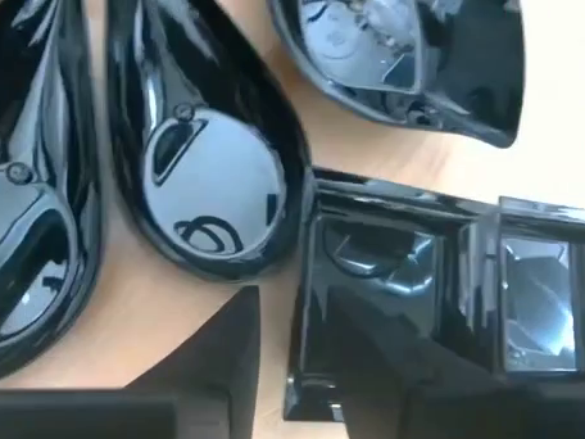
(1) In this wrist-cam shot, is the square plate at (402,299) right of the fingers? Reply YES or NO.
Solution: YES
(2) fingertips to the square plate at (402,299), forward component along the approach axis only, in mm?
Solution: 14
